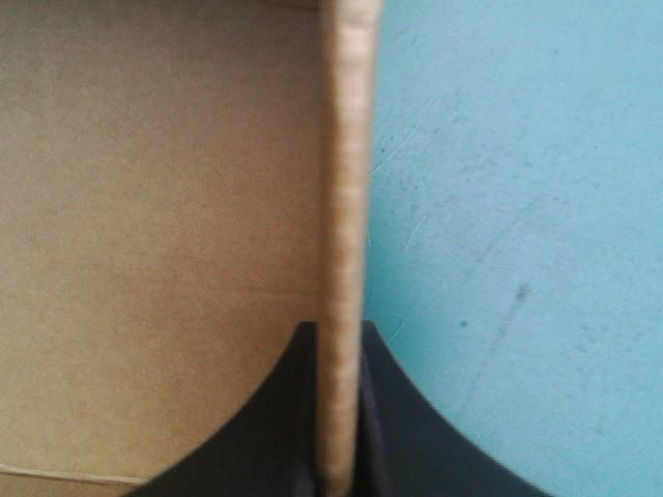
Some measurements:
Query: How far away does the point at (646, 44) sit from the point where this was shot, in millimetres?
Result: 305 millimetres
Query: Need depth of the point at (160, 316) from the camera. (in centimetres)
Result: 17.7 centimetres
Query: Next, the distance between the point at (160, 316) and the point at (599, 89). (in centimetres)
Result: 27.6 centimetres
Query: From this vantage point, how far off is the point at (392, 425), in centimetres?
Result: 7.8 centimetres
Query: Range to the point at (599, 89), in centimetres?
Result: 30.6 centimetres
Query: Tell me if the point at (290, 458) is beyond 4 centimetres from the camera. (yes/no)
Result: Yes
